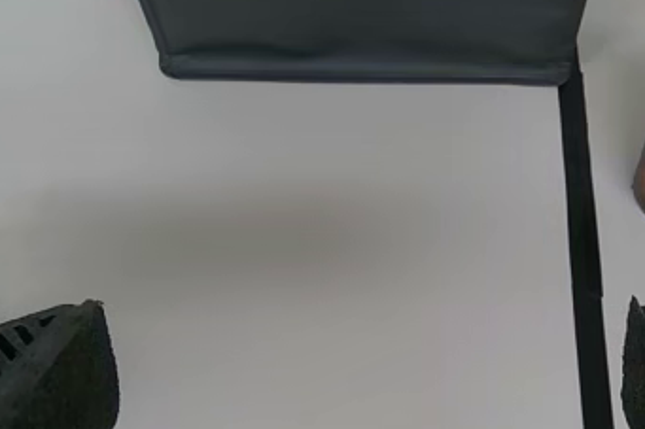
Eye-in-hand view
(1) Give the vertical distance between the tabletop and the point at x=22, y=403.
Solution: approx. 0.349 metres
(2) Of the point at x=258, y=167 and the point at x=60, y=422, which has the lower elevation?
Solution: the point at x=258, y=167
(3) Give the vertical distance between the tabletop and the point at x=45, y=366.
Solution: approx. 0.344 metres
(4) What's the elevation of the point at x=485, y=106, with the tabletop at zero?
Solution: approx. 0.000 metres
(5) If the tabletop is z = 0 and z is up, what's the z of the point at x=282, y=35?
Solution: approx. 0.044 metres
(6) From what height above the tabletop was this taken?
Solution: approx. 0.435 metres
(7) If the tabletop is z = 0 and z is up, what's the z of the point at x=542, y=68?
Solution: approx. 0.015 metres
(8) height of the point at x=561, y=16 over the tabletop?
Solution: approx. 0.062 metres
